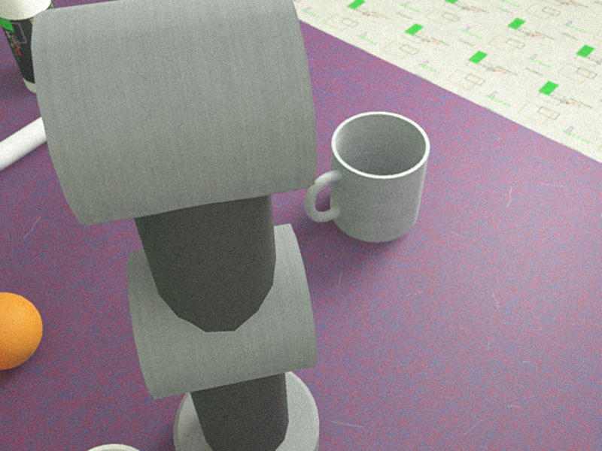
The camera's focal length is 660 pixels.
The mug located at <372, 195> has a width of 9 centimeters.
